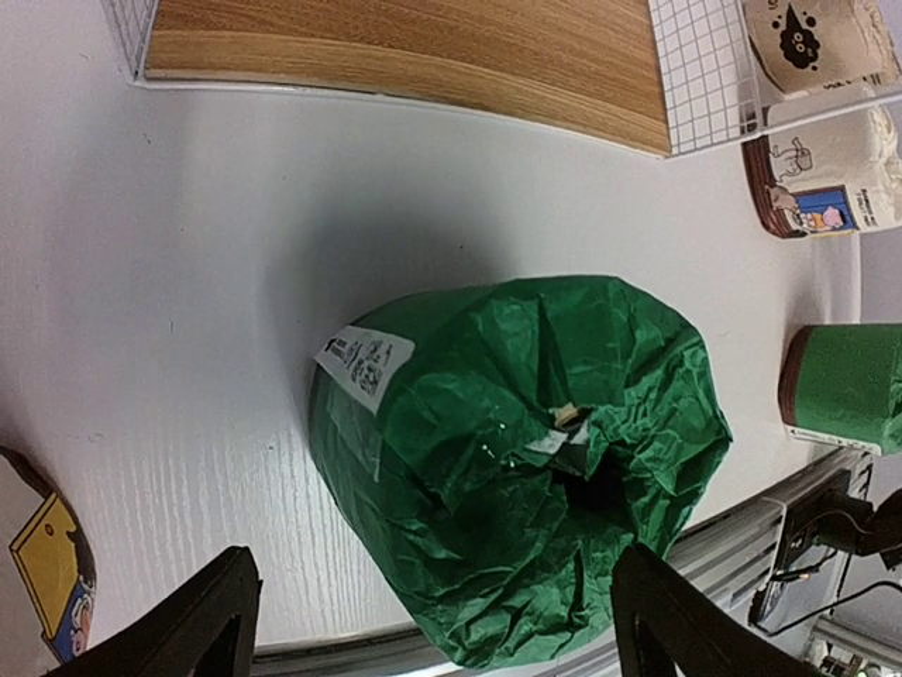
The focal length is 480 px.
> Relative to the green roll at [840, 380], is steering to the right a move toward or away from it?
Toward.
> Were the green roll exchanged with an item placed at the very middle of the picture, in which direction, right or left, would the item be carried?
Right.
